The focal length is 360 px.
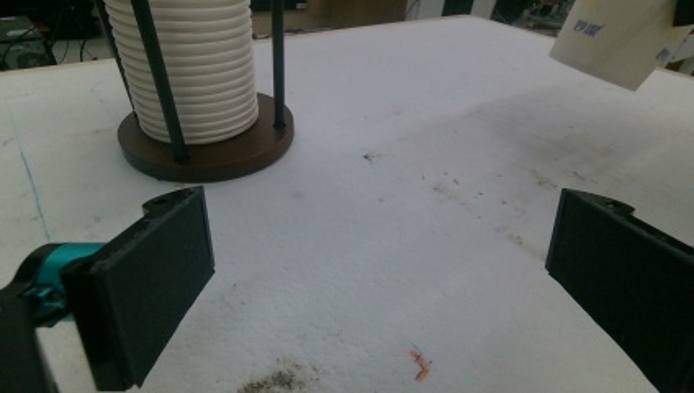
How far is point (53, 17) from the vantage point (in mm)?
1963

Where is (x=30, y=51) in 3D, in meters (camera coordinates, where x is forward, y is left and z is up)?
(1.169, 1.049, 0.479)

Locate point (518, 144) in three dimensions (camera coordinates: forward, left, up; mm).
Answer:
(268, -129, 39)

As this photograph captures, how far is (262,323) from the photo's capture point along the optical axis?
0.14 metres

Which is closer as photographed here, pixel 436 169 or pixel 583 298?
pixel 583 298

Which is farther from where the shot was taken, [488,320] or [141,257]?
[488,320]

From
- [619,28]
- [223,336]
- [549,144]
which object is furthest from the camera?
[549,144]

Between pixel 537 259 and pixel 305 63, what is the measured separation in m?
0.29

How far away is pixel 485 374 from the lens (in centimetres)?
12.8

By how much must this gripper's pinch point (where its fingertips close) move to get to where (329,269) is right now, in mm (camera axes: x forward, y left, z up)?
(45, 17, -25)

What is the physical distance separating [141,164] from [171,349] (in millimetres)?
114

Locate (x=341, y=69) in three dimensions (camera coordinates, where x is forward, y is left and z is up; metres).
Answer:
(0.358, 0.006, 0.128)

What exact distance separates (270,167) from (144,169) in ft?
0.23

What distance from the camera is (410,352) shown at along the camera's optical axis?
13.1 centimetres

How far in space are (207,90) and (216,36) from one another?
28mm

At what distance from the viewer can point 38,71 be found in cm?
29.2

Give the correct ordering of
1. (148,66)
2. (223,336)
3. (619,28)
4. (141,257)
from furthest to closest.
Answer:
(619,28) → (148,66) → (223,336) → (141,257)

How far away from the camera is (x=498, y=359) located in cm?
13.2

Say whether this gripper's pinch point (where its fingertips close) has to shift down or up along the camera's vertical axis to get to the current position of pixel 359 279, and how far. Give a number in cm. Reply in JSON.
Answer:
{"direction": "down", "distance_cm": 2.9}

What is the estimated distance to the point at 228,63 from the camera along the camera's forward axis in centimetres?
19.2

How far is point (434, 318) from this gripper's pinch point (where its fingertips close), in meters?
0.06

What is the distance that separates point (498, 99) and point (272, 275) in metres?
0.28

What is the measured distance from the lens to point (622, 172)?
0.819 feet

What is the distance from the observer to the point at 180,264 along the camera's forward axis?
0.08 meters

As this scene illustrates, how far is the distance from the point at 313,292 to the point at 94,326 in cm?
9.9

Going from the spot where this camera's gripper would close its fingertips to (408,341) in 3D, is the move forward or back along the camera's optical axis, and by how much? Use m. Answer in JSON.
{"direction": "forward", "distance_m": 0.022}

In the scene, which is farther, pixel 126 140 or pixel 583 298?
pixel 126 140
